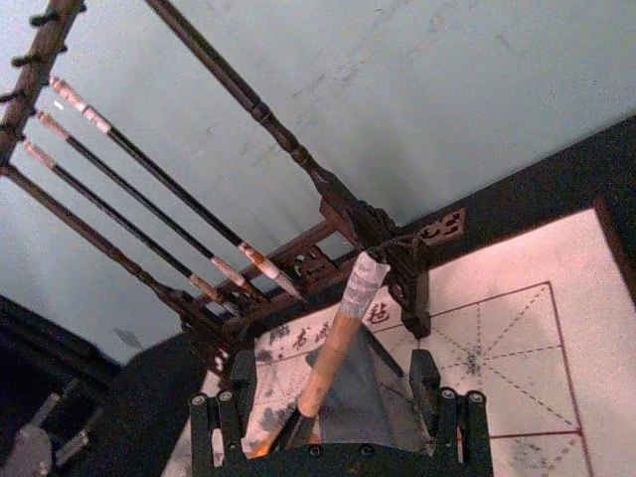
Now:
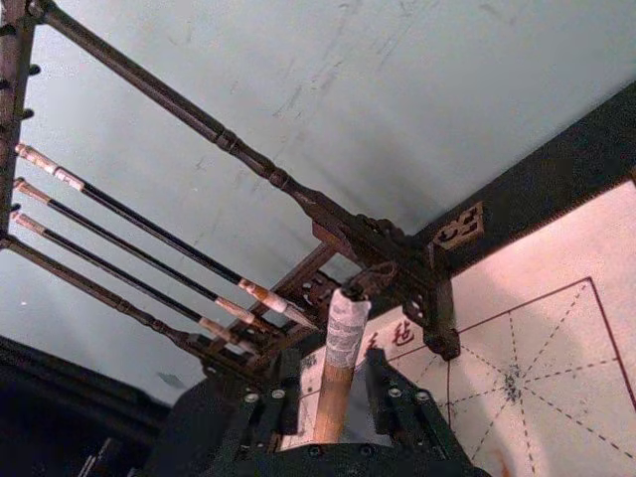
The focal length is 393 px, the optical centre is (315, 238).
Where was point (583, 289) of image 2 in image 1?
[542, 290]
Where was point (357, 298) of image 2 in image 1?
[380, 260]
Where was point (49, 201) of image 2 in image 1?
[68, 137]
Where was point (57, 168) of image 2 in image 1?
[87, 107]
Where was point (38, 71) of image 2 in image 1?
[85, 8]
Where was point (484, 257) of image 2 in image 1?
[461, 256]
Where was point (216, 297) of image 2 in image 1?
[212, 256]
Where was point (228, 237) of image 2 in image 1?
[221, 203]
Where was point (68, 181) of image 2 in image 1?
[95, 121]
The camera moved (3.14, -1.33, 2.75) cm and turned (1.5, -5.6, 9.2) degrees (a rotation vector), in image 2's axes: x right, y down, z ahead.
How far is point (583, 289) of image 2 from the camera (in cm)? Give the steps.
Match in image 1: (542, 290)
Lens distortion: small
Without the rotation = (542, 290) rotated by (-1.5, 5.6, -9.2) degrees = (604, 261)
Shift in y = 261 - 289 = -28 px
Pixels from centre = 261 - 238 = 23 px
Depth = (focal length * move down - pixels from centre * move ahead) / shift = (393 * (-1.33) - 23 * 2.75) / (-28) = (-522.69 - 63.25) / (-28) = -585.94 / (-28) = 20.9 cm
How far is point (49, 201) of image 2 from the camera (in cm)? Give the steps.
Match in image 1: (68, 137)
Lens distortion: small
Without the rotation = (68, 137) rotated by (-1.5, 5.6, -9.2) degrees = (108, 188)
Shift in x = 108 - 49 = 59 px
Pixels from centre = 108 - 315 = -207 px
Depth = (focal length * move right - pixels from centre * move ahead) / shift = (393 * 3.14 - (-207) * 2.75) / 59 = (1234.02 - (-569.25)) / 59 = 1803.27 / 59 = 30.6 cm
